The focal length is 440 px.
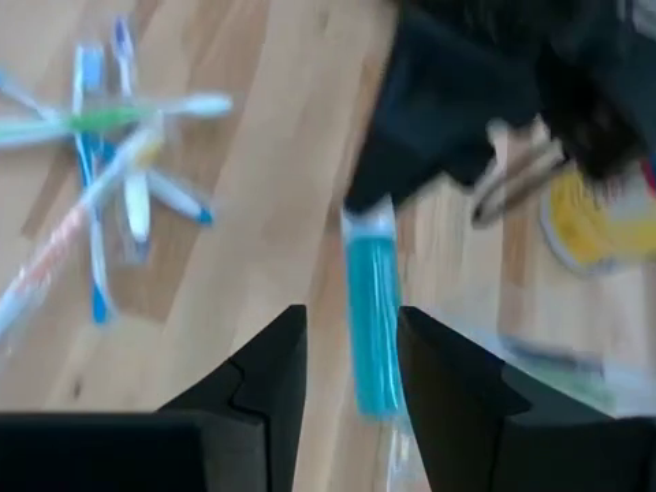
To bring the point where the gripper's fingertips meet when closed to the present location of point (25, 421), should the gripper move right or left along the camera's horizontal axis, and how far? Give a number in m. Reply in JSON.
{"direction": "left", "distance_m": 0.030}

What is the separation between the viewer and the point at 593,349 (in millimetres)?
431

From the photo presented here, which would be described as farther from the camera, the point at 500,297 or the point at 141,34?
the point at 500,297

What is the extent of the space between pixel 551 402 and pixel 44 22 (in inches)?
14.87

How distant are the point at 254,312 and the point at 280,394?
24.2 centimetres

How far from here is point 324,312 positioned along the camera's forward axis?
325mm

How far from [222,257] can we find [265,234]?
0.124 ft

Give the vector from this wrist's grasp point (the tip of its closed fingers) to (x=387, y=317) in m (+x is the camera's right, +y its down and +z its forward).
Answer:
(0.016, 0.008, 0.058)

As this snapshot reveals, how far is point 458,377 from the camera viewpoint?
0.233ft

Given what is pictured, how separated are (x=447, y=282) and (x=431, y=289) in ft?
0.06

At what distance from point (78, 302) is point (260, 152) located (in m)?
0.17

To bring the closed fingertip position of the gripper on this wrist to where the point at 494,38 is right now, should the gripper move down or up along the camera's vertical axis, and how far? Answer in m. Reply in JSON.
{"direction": "up", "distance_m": 0.092}

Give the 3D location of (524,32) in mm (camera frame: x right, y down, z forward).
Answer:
(68, -75, 157)

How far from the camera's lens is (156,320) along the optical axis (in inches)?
10.83

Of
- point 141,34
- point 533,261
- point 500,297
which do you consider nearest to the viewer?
point 141,34

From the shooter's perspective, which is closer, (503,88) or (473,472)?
(473,472)

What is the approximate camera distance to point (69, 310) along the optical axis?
0.26 meters

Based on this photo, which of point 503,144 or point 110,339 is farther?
point 503,144

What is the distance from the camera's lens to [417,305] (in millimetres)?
362

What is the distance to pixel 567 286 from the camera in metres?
0.44

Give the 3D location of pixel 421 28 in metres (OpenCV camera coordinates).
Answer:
(0.034, -0.080, 0.164)

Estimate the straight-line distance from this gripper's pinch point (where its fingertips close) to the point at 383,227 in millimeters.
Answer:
78

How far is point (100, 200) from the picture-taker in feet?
0.87

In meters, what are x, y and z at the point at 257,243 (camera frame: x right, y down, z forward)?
(-0.051, -0.001, 0.320)

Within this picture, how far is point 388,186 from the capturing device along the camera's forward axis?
0.578 ft

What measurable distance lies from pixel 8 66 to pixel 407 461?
0.38 m

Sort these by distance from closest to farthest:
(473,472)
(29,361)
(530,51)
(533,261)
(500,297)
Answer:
(473,472), (530,51), (29,361), (500,297), (533,261)
